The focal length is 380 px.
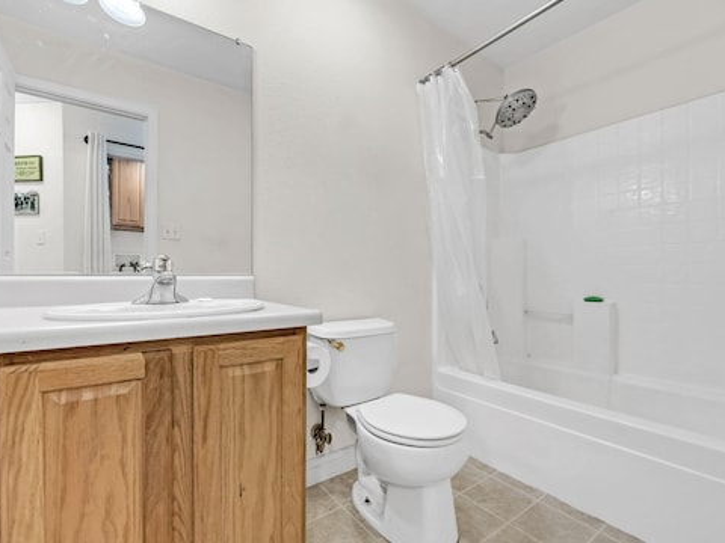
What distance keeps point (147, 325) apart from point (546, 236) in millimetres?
2324

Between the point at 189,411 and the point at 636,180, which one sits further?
the point at 636,180

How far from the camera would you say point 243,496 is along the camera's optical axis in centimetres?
91

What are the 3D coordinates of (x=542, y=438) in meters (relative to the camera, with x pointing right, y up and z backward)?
(0.77, -0.71, -1.58)

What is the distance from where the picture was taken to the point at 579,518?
1413 millimetres

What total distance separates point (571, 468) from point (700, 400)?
0.81m

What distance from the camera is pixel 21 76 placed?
1149mm

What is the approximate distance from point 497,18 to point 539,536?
251 cm

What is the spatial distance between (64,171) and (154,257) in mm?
367

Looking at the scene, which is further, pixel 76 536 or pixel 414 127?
pixel 414 127

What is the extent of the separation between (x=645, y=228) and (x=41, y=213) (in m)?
2.62

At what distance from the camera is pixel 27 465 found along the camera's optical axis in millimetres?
675

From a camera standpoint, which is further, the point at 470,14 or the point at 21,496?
the point at 470,14

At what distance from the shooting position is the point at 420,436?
3.88 feet

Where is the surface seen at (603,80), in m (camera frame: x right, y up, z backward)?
(1.39, 1.10, -2.15)

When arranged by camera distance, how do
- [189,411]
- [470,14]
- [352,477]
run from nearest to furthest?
1. [189,411]
2. [352,477]
3. [470,14]

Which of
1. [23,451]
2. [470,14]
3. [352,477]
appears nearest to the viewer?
[23,451]

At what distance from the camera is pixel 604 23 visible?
2123mm

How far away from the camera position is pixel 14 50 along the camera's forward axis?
1.14 metres

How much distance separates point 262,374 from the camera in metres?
0.93

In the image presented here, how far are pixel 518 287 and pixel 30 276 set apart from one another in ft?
7.99

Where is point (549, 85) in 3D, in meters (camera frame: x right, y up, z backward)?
(1.20, 1.20, -2.40)

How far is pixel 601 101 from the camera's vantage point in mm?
2158
